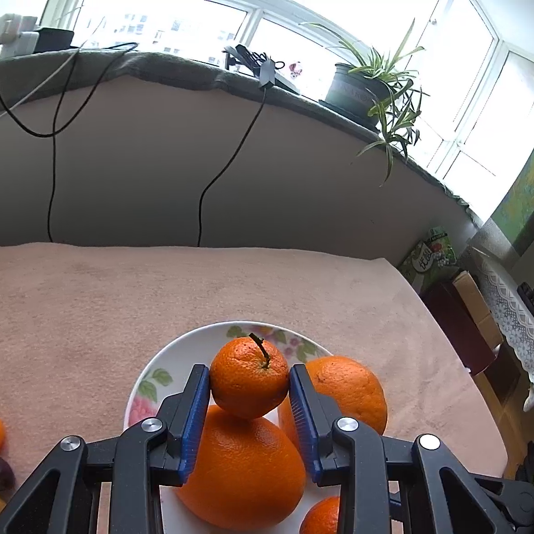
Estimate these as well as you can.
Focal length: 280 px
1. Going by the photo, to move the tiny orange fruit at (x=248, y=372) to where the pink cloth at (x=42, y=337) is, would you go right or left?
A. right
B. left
B
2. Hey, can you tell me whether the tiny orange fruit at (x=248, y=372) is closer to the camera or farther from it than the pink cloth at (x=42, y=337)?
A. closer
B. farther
A
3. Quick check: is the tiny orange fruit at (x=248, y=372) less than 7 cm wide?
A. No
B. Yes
B
